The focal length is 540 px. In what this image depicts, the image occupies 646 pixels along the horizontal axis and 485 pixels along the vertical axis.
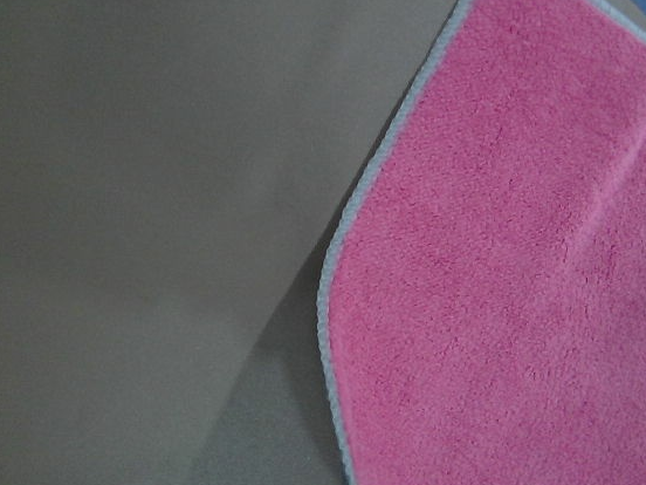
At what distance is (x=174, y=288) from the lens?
20.4 centimetres

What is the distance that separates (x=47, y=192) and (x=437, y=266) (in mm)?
150

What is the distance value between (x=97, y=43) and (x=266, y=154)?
0.225 feet

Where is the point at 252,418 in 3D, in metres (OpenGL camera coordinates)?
(-0.028, -0.070, -0.218)

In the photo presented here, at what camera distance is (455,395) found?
231 millimetres

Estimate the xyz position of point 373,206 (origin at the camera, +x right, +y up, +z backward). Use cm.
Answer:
(2.0, 1.4, -21.8)

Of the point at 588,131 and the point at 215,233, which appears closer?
the point at 215,233

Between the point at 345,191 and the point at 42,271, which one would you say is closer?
the point at 42,271

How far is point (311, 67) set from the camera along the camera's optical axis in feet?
0.675

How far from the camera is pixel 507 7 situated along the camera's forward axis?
0.724ft

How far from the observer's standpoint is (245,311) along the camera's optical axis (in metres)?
0.212

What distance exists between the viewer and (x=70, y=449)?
7.97 inches

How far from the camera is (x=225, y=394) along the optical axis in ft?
0.703

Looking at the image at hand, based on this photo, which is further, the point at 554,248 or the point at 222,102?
the point at 554,248

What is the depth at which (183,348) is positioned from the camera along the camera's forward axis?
0.208 metres

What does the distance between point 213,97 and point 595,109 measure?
0.535ft

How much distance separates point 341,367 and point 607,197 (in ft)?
0.453

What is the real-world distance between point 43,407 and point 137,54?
0.429 ft

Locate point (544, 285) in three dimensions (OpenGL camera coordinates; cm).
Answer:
(9.6, -1.9, -23.5)

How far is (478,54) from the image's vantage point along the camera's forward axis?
0.220 m

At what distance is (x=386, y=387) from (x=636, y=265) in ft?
0.420
